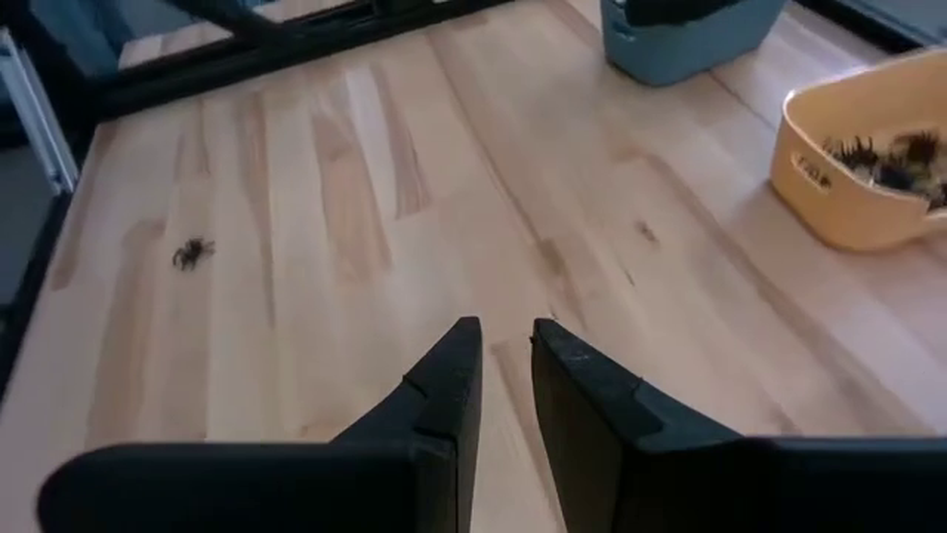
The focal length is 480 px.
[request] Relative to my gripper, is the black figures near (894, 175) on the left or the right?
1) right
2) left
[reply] 1)
